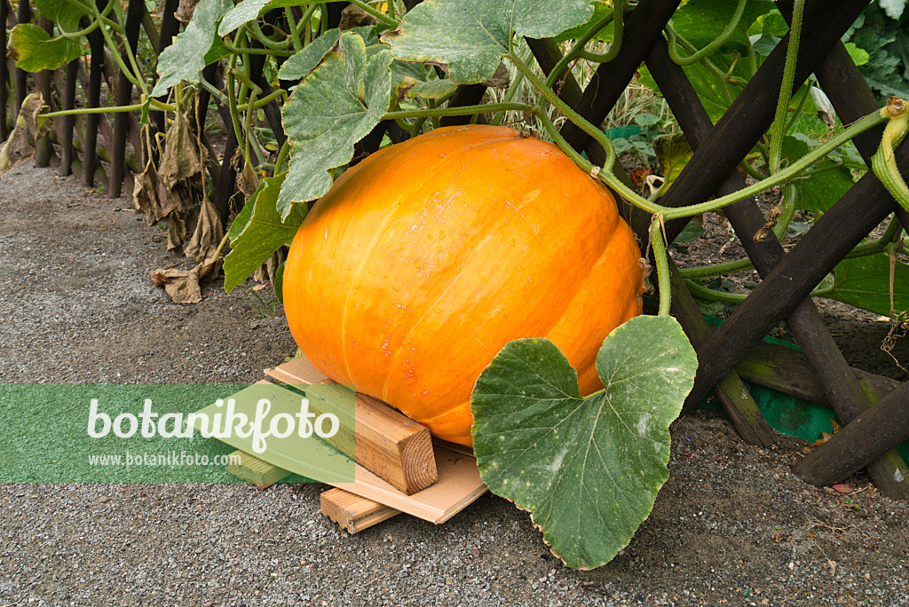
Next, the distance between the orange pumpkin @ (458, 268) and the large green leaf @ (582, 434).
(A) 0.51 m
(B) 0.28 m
B
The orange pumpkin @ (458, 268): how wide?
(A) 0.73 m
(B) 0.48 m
B
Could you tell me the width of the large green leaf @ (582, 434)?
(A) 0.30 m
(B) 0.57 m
A
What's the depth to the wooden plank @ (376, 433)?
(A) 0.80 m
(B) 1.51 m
B
